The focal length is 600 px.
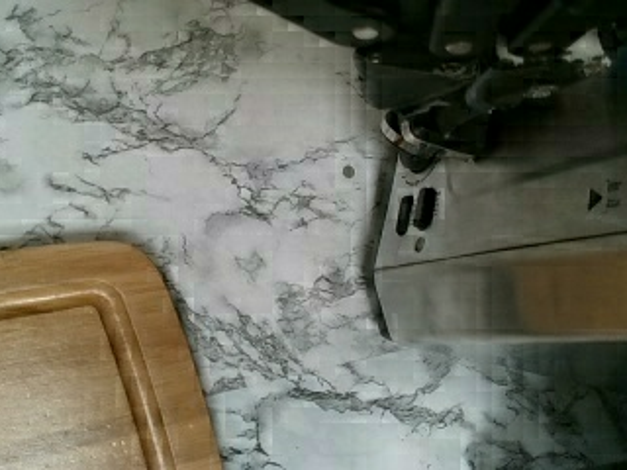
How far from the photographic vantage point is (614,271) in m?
0.14

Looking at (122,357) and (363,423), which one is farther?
(363,423)

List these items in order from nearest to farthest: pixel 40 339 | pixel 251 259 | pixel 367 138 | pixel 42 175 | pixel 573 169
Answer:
pixel 573 169 → pixel 40 339 → pixel 42 175 → pixel 251 259 → pixel 367 138

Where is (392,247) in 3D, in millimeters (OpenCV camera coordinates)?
(31, 5, 235)

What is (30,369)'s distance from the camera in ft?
0.69

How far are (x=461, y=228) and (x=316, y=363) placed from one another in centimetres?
10.1

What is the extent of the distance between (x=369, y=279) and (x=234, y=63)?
0.375ft

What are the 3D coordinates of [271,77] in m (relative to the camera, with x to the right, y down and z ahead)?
(-0.019, -0.072, 0.274)

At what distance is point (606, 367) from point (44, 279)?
27.1 centimetres

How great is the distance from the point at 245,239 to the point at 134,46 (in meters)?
0.09

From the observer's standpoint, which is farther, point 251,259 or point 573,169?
point 251,259

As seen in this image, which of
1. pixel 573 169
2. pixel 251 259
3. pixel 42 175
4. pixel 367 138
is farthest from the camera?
pixel 367 138

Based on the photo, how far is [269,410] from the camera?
255mm

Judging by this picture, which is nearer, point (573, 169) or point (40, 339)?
point (573, 169)

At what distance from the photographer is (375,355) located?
10.77 inches

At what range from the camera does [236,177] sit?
0.26m

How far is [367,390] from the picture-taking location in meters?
0.27

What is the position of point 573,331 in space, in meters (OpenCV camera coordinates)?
(0.068, 0.026, 0.159)

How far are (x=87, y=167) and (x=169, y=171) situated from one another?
1.26 inches

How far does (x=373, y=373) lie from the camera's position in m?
0.27

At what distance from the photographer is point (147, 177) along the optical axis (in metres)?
0.25

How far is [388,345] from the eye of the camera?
276 millimetres

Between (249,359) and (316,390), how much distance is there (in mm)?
33
